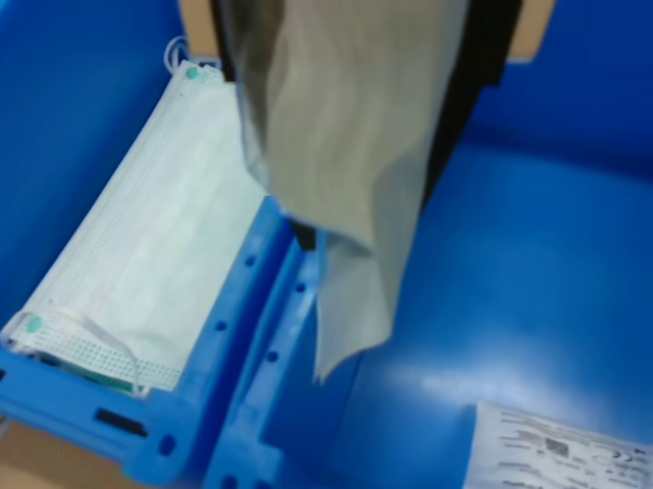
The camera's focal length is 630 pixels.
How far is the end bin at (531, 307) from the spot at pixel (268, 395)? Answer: ~16.3 centimeters.
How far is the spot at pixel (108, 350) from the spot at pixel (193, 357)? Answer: ~12.1 centimeters.
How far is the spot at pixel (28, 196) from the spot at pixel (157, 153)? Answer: ~6.8 centimeters.
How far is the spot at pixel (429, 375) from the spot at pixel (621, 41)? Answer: ~15.9 centimeters.
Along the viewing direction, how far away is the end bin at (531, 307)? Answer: ~28.4 centimeters.
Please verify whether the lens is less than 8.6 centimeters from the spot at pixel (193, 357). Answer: No.
